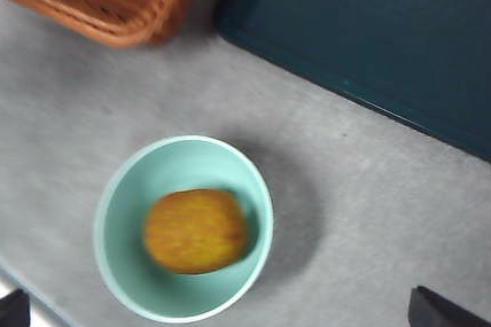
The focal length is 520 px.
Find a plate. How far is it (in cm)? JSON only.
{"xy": [405, 22], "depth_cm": 36.7}
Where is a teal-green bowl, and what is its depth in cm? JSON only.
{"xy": [118, 251], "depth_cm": 34.1}
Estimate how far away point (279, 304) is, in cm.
35.3
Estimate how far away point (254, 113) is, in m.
0.391
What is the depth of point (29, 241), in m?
0.425
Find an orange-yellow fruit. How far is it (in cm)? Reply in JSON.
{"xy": [194, 231], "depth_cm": 33.7}
